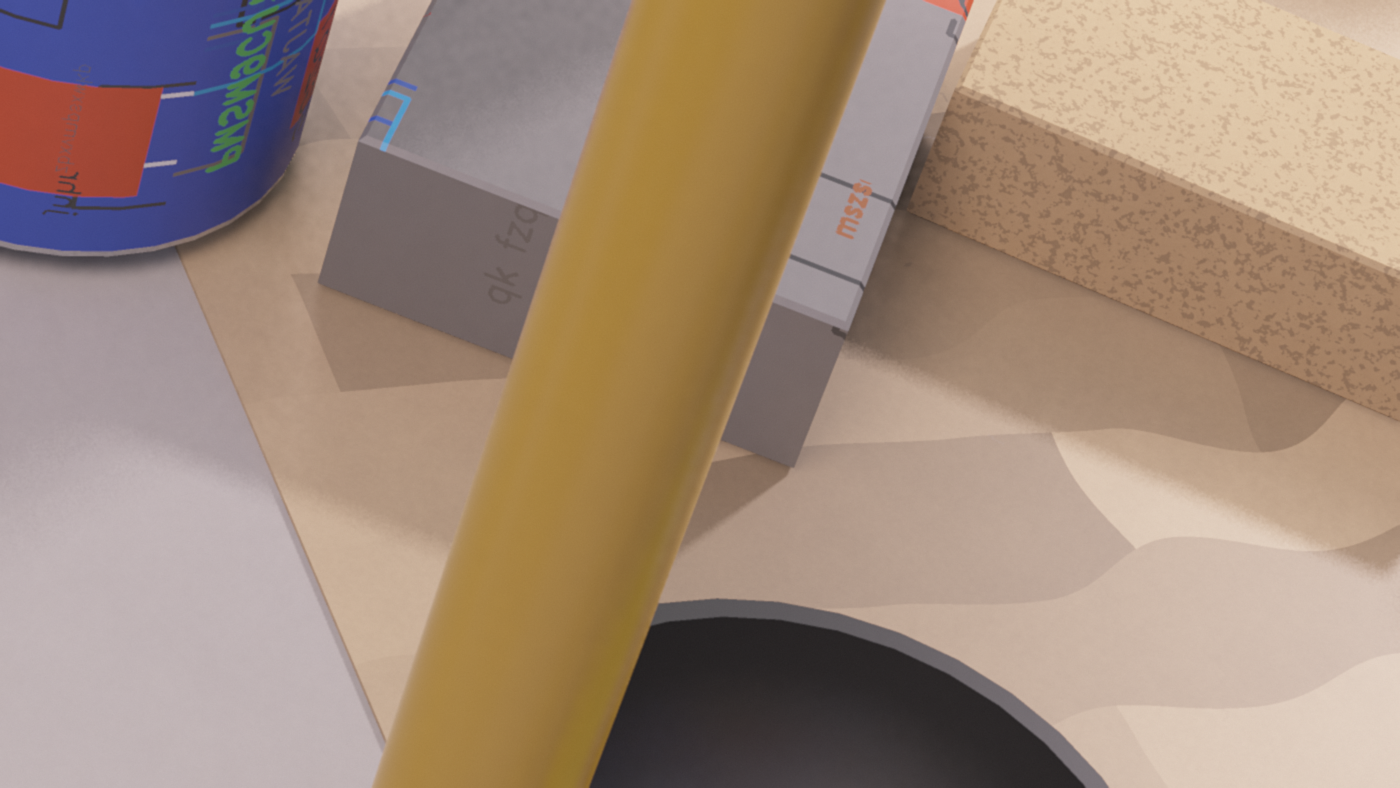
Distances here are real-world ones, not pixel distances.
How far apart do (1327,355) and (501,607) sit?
315 mm

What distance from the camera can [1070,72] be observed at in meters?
0.709

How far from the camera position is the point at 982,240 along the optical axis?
2.348 feet

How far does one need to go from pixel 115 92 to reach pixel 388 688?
8.6 cm

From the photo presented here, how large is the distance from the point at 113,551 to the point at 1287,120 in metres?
0.191

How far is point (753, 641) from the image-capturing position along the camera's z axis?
0.609 meters

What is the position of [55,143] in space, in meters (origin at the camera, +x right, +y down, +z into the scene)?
(-0.085, -0.033, 0.645)

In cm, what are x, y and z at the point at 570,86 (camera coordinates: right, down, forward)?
(-1.8, -4.2, 67.3)

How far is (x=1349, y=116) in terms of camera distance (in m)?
0.718

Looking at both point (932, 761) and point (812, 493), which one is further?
point (812, 493)

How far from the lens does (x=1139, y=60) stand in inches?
28.14

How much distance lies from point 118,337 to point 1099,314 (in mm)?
147

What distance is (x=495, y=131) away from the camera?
663 millimetres

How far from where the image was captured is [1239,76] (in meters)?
0.718

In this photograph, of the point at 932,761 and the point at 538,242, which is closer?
the point at 932,761

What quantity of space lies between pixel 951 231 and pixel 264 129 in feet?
0.363

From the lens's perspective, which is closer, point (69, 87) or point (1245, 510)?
point (69, 87)

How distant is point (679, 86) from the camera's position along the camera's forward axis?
0.373 metres

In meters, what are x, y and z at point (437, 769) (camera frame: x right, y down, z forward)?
(-0.023, 0.033, 0.430)

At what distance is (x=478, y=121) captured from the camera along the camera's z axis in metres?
0.663

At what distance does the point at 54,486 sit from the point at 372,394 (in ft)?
0.160
